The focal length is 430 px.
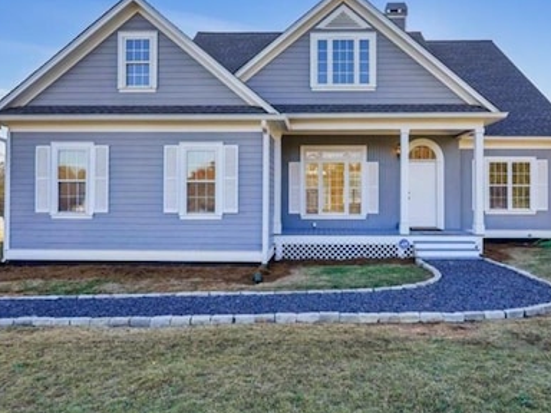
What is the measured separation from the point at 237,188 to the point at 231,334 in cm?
526

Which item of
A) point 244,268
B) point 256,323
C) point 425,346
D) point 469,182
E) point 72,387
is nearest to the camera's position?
point 72,387

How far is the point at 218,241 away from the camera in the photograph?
10448 mm

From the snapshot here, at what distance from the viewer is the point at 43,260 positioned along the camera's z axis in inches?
429

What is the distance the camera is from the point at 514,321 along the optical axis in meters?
5.81

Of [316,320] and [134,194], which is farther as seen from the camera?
[134,194]

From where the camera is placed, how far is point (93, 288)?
8566mm

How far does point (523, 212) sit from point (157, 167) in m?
11.4

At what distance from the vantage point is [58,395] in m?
4.00

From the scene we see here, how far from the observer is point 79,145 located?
1067 cm

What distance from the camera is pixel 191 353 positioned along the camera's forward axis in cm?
492

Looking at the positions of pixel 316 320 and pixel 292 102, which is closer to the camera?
pixel 316 320

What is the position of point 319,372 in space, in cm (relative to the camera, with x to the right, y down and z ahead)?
(44, 161, 427)

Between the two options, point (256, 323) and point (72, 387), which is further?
point (256, 323)

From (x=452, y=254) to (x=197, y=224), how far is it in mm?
6496

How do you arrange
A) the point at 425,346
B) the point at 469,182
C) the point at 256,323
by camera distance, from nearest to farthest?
the point at 425,346
the point at 256,323
the point at 469,182

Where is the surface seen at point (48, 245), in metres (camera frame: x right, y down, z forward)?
(-5.43, 0.92, 10.89)

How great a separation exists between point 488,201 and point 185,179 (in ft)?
31.8

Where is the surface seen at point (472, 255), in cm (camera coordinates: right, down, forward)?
(512, 127, 1087)

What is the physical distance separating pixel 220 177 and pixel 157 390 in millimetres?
6785

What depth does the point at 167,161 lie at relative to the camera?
10.5 meters

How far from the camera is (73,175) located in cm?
1080

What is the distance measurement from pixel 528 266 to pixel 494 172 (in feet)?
15.3
